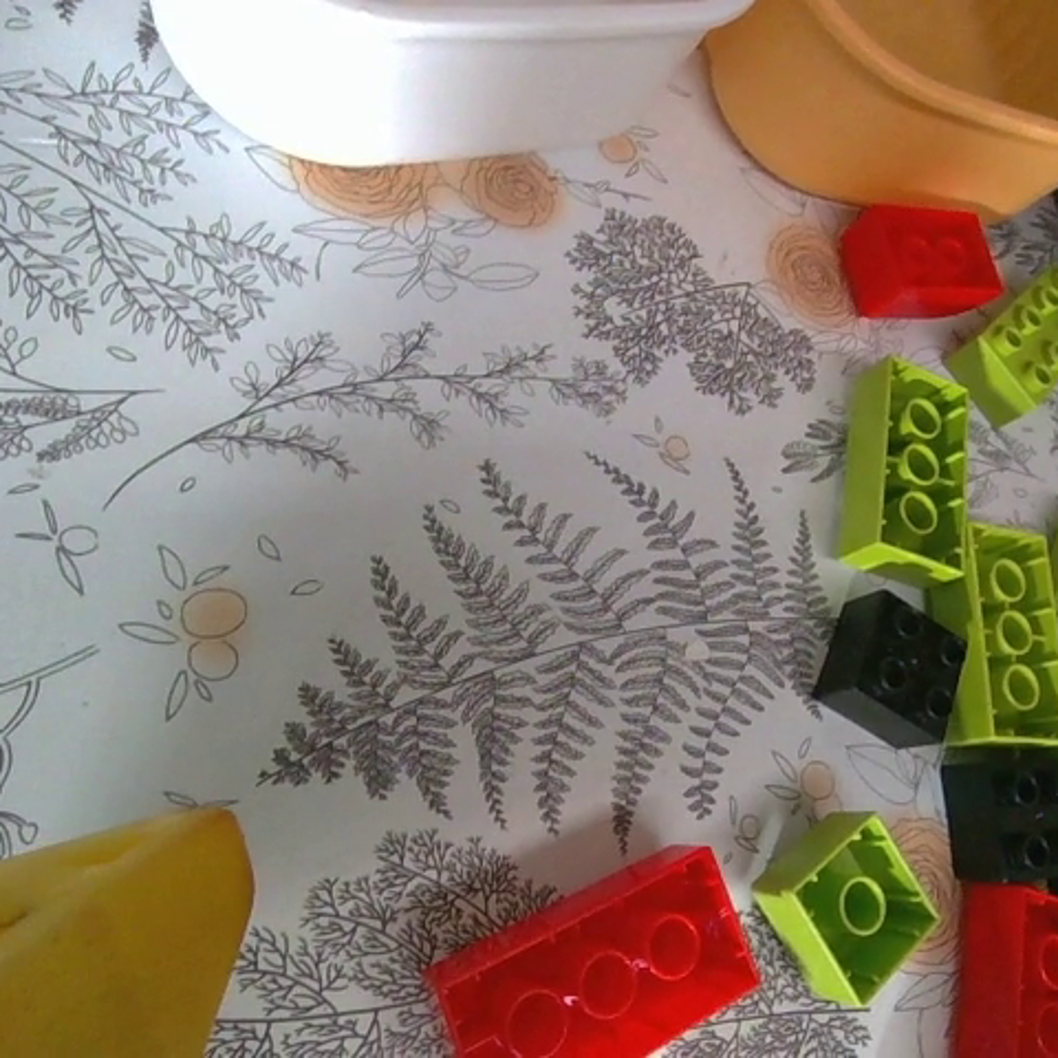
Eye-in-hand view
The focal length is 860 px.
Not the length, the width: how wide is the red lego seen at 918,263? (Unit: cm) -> 3.7
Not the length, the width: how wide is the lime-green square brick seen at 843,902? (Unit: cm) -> 3.5
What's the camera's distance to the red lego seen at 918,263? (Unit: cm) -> 28.1
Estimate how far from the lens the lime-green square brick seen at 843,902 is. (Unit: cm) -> 20.2
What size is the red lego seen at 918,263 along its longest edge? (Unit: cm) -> 5.2
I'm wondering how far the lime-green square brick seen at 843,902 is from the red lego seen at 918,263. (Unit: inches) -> 7.8
